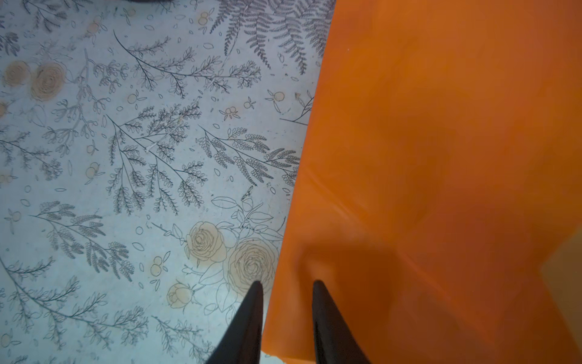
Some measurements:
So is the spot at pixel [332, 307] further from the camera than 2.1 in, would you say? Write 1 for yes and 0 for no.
1
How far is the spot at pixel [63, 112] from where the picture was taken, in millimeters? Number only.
190
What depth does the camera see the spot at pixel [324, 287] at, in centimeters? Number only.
8.7
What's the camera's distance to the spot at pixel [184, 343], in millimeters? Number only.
143
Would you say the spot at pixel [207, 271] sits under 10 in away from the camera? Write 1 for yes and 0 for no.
1
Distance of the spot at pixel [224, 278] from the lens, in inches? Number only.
5.8
